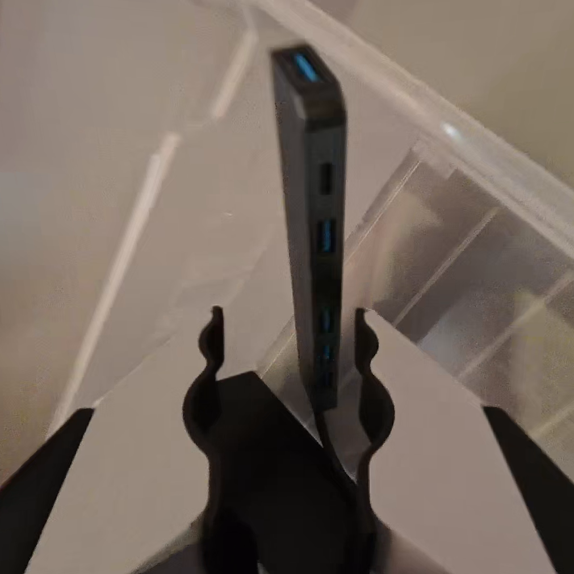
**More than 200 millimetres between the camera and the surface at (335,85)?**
No.

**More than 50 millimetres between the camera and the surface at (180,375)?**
Yes.

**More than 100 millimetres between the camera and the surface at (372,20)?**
Yes.

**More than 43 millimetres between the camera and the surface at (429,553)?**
Yes.

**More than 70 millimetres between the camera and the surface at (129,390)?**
Yes.

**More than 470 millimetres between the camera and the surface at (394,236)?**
No.

